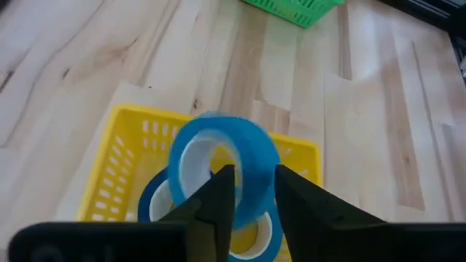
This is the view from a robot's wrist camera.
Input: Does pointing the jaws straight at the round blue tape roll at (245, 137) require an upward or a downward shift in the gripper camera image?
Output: up
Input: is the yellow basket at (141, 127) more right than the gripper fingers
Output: no
